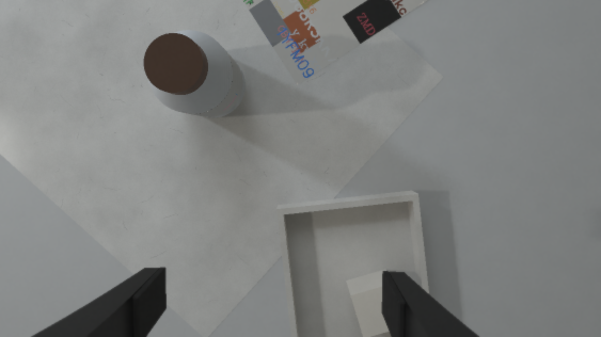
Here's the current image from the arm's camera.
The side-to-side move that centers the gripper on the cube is 5.4 cm right.
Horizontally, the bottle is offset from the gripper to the left.
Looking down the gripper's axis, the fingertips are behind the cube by 12.9 cm.
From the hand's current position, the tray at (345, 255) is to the right.
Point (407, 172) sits 18.8 cm from the gripper's fingertips.
